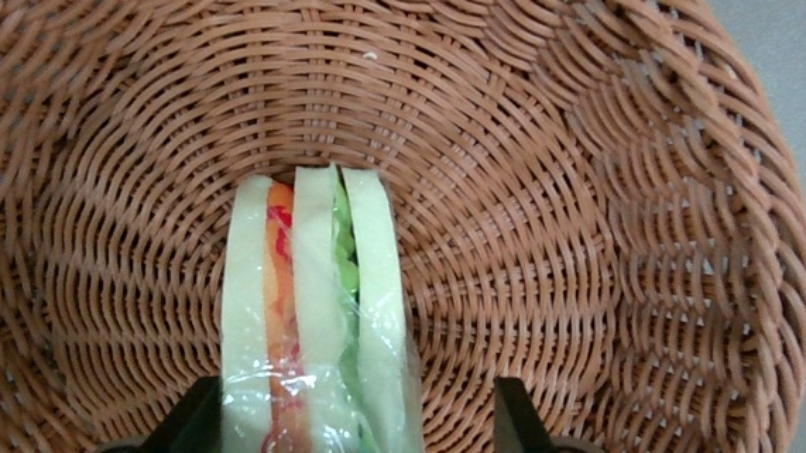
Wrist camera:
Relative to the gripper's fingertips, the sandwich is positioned 1 centimeter left, 2 centimeters up and 2 centimeters back.
